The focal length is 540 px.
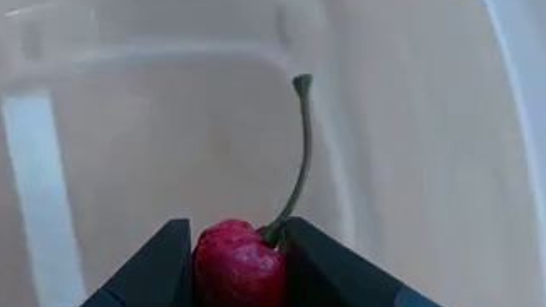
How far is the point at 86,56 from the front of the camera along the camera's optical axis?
0.135 meters

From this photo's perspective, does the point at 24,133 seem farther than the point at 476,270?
No

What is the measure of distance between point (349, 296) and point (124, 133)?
3.22 inches

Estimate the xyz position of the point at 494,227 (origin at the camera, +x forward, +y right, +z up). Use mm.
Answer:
(155, 58, -20)

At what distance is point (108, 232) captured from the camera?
13.6 centimetres

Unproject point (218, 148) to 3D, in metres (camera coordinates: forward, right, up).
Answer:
(0.141, -0.014, 0.001)

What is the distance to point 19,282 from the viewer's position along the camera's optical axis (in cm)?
13.2

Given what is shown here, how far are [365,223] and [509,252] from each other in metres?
0.040

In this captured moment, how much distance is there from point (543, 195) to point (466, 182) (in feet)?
0.070

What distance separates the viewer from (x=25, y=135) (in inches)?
5.20

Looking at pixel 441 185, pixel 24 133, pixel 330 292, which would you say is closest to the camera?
pixel 330 292

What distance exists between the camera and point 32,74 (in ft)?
0.433

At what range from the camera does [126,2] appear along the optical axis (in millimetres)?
136

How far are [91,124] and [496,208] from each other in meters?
0.109

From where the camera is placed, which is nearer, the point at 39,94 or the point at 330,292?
the point at 330,292

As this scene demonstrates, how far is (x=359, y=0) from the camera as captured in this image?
0.147 metres

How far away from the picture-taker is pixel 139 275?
0.078 meters

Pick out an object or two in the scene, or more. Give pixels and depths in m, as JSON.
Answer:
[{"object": "small red cherry", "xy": [238, 286], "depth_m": 0.094}]
